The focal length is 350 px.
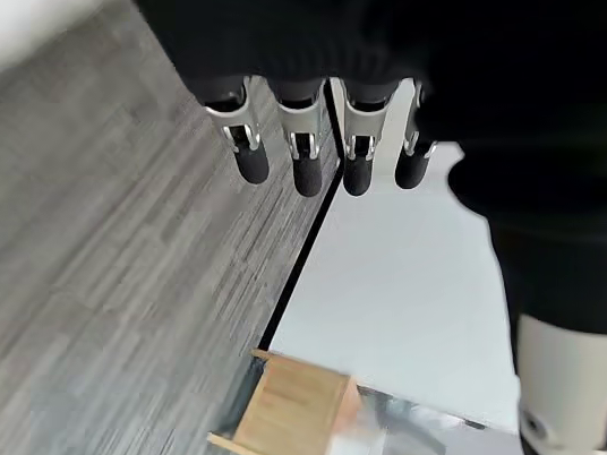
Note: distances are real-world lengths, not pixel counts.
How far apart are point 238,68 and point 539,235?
7.7 cm

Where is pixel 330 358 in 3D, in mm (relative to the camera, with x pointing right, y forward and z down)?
(78, 1008, 382)

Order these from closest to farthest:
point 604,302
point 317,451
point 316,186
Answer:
1. point 604,302
2. point 316,186
3. point 317,451

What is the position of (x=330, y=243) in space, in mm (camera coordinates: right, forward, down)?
(91, 1199, 57)

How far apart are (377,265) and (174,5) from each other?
1.090 meters

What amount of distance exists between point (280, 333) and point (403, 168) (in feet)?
3.223

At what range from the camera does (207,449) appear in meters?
0.969

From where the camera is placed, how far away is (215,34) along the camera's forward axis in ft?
0.237

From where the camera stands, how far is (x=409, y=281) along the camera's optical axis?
1.063 metres

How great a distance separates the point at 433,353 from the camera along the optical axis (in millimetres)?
955

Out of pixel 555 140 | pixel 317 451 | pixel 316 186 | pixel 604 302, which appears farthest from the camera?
pixel 317 451

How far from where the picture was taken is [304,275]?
3.787 feet

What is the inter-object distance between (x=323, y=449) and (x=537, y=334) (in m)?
0.959

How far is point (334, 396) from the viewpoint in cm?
94.5

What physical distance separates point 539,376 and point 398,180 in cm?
10.0

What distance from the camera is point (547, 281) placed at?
0.090 m

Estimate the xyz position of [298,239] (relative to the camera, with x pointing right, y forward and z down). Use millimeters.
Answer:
(-16, 1180, 40)

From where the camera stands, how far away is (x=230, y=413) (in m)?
1.020

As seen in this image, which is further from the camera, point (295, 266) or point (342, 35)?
point (295, 266)

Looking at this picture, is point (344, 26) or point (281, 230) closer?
point (344, 26)

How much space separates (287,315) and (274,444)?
1.155 ft

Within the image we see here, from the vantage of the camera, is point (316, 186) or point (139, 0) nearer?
point (139, 0)

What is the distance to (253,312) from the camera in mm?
1037
